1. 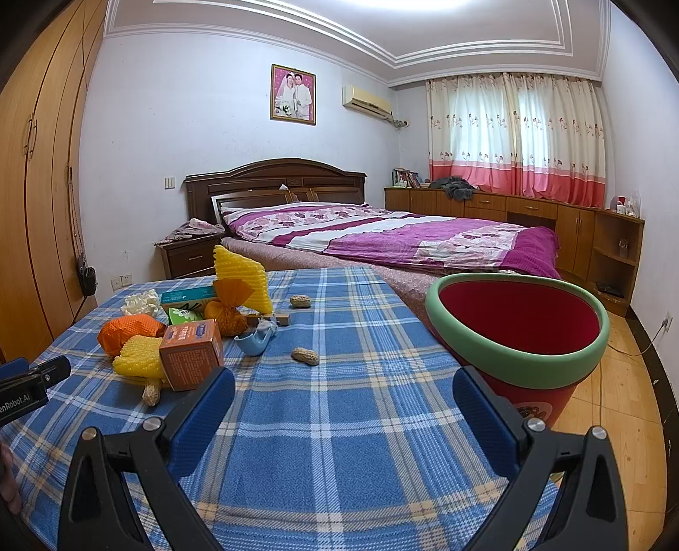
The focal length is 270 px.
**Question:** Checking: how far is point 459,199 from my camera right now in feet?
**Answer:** About 9.2 feet from the camera.

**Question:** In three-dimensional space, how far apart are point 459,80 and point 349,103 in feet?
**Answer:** 5.2 feet or so.

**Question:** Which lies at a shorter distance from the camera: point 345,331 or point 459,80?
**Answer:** Point 345,331 is closer.

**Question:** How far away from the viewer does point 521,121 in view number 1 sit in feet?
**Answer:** 7.2 feet.

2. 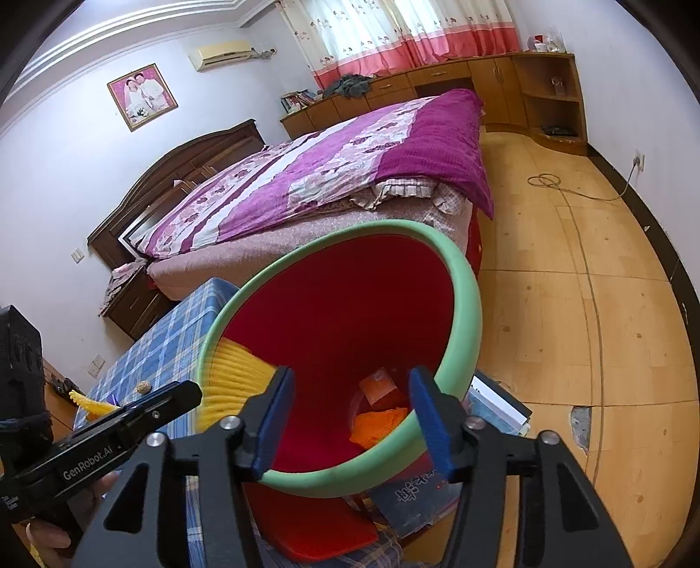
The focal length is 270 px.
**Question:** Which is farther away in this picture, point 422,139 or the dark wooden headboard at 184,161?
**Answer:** the dark wooden headboard at 184,161

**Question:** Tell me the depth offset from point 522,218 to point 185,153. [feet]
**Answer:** 2.5 feet behind.

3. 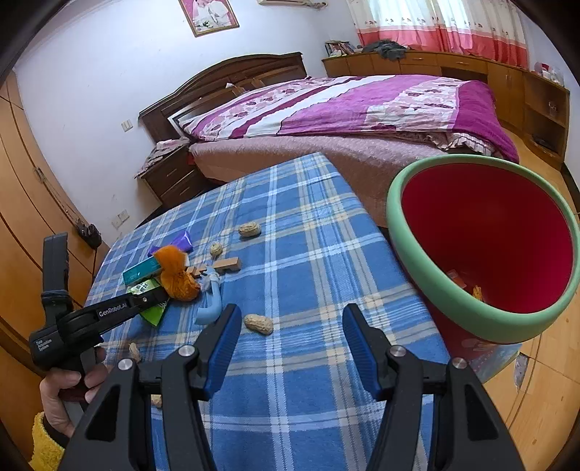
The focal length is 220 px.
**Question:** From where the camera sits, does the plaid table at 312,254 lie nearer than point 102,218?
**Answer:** yes

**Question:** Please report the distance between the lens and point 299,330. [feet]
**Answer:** About 0.6 feet.

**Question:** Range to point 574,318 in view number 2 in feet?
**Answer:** Roughly 2.1 feet.

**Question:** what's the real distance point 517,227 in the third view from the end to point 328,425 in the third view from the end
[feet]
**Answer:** About 6.6 feet apart.

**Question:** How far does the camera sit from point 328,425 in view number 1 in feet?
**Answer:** It's about 0.5 feet away.

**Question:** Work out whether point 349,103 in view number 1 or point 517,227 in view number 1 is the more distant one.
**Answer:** Point 349,103 in view number 1 is the more distant one.

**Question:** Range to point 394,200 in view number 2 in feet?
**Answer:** 1.7 feet or so.

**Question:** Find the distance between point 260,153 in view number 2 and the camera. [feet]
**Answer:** 7.1 feet, roughly.

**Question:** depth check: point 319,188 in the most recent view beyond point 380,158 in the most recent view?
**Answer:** no

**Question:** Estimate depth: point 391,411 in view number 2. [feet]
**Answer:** Approximately 1.1 feet.

